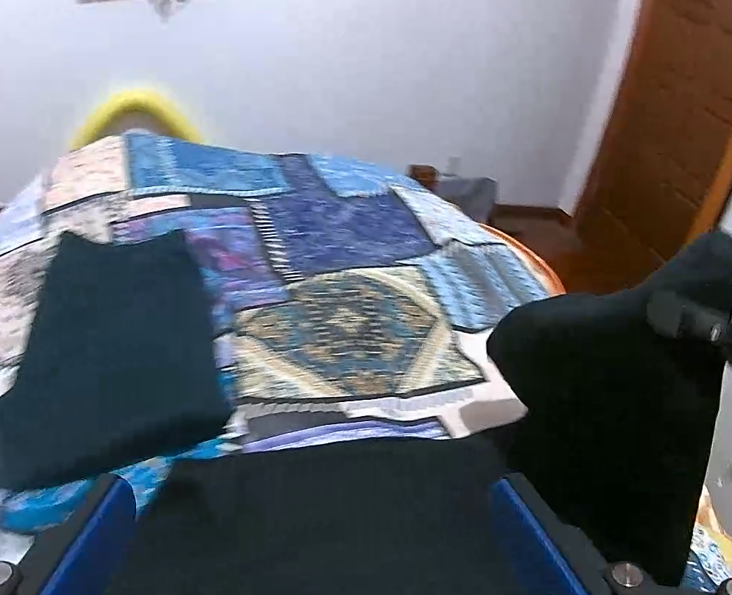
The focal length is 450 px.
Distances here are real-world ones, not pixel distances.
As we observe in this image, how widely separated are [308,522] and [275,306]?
235mm

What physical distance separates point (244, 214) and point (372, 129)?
114.2 centimetres

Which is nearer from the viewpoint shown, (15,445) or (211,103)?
(15,445)

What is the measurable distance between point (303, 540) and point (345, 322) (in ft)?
0.78

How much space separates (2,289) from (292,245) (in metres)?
0.39

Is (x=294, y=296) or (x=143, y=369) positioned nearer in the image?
(x=143, y=369)

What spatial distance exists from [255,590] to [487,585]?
13.1cm

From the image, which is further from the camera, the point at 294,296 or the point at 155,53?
the point at 155,53

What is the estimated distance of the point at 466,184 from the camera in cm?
174.1

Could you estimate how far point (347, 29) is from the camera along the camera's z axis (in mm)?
1332

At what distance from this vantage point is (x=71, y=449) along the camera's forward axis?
11.59 inches

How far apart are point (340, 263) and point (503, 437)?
0.32 metres

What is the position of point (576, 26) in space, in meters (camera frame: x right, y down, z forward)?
(1.001, -1.273, 1.654)

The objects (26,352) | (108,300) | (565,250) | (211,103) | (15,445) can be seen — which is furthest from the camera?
(565,250)

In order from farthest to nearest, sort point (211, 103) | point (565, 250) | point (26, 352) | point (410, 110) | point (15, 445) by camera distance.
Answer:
point (565, 250)
point (410, 110)
point (211, 103)
point (26, 352)
point (15, 445)

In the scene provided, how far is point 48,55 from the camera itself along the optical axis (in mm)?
941

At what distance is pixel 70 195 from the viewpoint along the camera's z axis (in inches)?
20.93

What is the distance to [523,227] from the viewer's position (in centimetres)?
216.0

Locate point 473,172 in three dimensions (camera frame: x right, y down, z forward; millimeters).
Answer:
(489, -568, 1960)

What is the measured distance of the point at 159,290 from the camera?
451 mm

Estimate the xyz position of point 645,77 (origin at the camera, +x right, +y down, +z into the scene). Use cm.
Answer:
(136.9, -109.5, 169.4)

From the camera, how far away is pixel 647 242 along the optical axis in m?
1.86

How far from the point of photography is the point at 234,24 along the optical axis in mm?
1171
